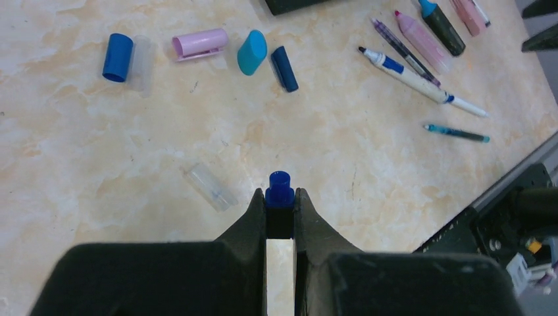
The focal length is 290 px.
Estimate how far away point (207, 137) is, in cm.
22.8
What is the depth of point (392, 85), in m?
0.327
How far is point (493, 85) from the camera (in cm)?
42.1
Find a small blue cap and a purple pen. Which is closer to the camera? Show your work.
Small blue cap: at (121, 44), depth ≈ 20.0 cm
Purple pen: at (386, 33), depth ≈ 32.9 cm
Comparison: 20.0 < 32.9
Closer: small blue cap
